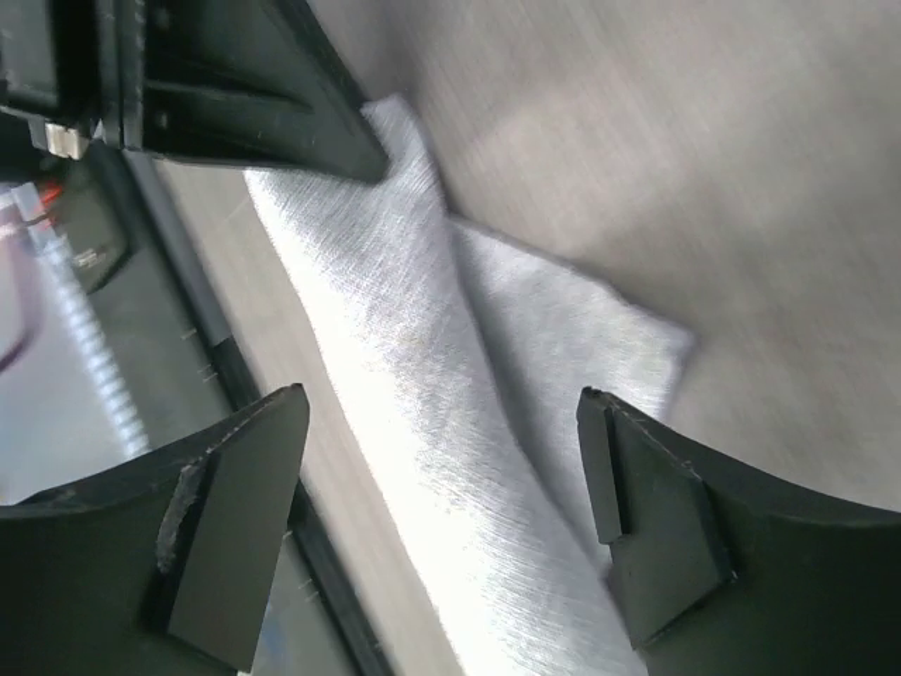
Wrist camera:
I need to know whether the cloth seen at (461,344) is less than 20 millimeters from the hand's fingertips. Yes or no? No
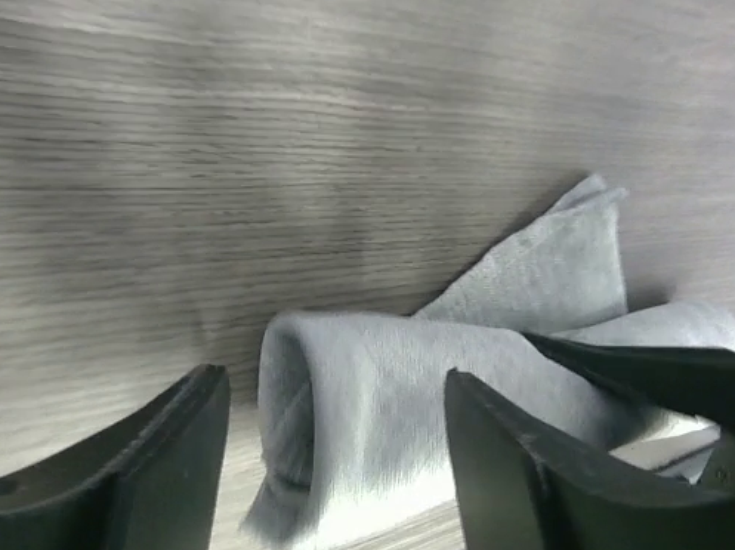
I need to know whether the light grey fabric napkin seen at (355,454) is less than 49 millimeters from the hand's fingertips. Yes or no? Yes
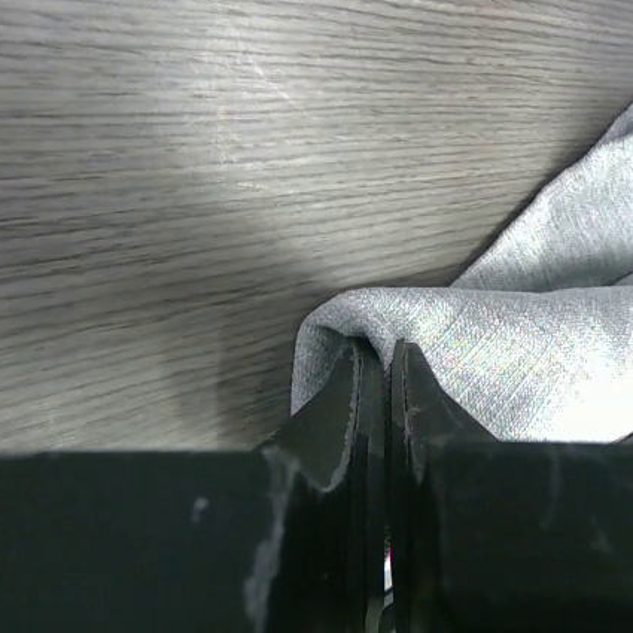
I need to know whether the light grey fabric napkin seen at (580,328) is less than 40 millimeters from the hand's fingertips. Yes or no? No
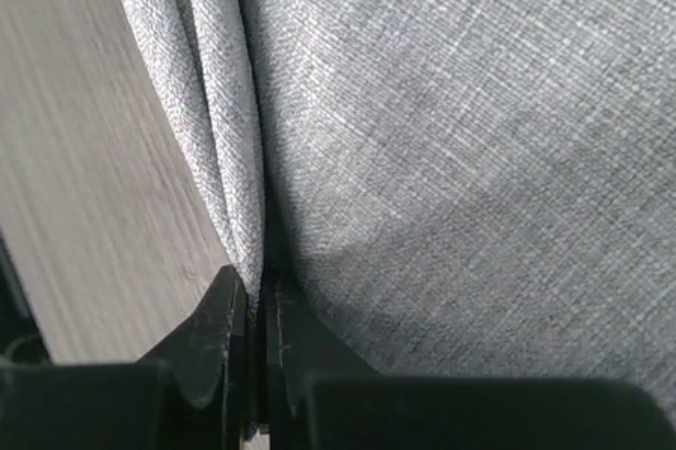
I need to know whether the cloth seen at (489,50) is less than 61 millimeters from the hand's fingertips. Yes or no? No
